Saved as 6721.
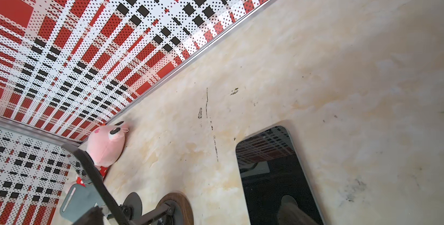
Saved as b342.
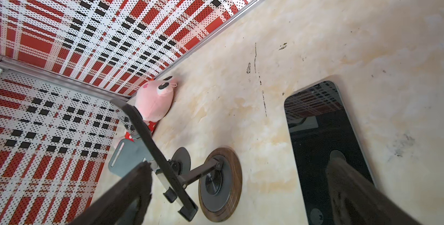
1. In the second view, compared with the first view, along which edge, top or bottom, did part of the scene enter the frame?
bottom
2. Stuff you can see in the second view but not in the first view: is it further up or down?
down
